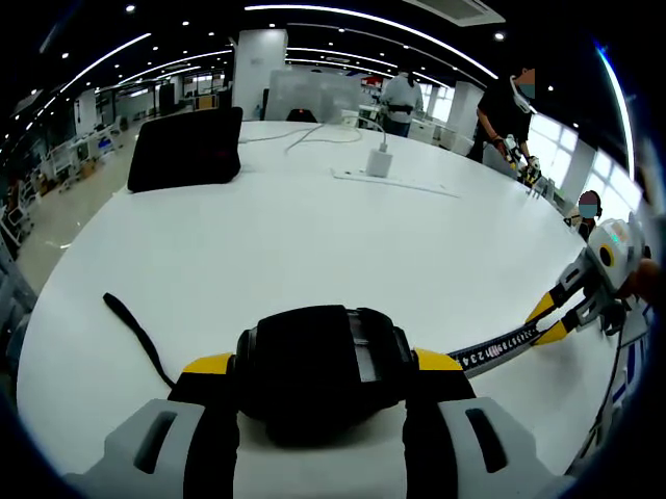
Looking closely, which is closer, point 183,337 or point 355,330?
point 355,330

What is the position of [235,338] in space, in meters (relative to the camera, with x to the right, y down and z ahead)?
(-0.073, 0.068, 0.157)

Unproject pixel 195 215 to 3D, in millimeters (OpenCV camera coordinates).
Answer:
(-186, -54, 267)

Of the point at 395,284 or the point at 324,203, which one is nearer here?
the point at 395,284

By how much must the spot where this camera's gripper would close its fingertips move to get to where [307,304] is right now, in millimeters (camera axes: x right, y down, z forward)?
(-21, -14, 76)

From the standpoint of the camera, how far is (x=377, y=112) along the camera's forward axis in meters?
2.550

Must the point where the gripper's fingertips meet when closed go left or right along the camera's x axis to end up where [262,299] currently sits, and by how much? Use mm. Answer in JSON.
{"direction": "left", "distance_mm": 61}

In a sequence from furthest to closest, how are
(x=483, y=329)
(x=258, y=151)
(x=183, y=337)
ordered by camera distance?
1. (x=258, y=151)
2. (x=483, y=329)
3. (x=183, y=337)

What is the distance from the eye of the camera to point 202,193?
12.25 inches

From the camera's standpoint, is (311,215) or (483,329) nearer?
(483,329)

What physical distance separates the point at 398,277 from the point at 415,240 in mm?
83

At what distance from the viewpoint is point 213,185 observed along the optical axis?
0.335 meters

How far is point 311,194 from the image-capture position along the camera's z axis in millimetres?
339

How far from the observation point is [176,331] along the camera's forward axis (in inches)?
5.84

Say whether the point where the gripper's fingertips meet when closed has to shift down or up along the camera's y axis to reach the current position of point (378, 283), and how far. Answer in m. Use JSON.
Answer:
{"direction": "up", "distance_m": 0.029}

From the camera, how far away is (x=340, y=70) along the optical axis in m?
4.437

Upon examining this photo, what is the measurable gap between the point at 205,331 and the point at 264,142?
548mm

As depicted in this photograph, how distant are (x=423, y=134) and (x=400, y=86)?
150.9cm

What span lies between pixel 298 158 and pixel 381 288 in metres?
0.376

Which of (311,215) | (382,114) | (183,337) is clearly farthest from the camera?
(382,114)

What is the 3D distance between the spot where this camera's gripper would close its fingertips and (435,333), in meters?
0.119

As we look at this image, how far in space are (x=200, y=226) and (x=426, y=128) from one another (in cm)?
417.1

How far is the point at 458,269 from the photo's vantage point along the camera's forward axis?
0.252m

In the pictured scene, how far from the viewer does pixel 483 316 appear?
197 millimetres

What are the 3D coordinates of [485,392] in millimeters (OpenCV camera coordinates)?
(145, 126, 132)

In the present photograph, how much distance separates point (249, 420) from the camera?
0.109 metres

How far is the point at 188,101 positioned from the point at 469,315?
6070mm
